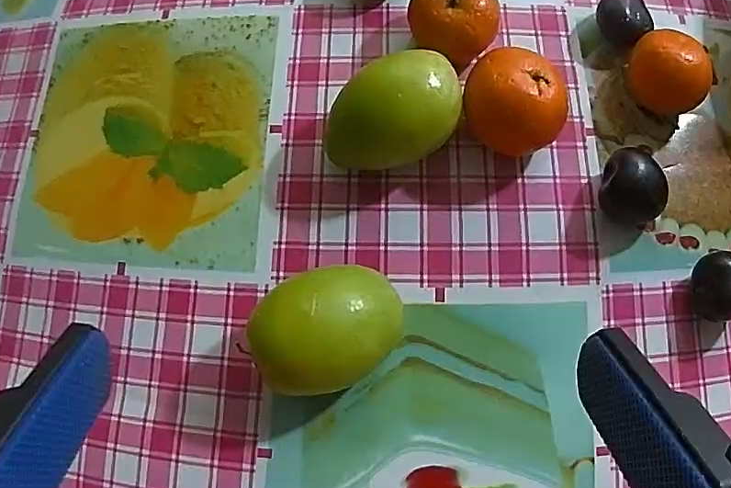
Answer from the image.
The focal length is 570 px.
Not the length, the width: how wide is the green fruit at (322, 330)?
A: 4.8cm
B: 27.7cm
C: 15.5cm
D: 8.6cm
A
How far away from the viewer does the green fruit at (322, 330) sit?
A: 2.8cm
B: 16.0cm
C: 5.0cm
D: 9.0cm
B
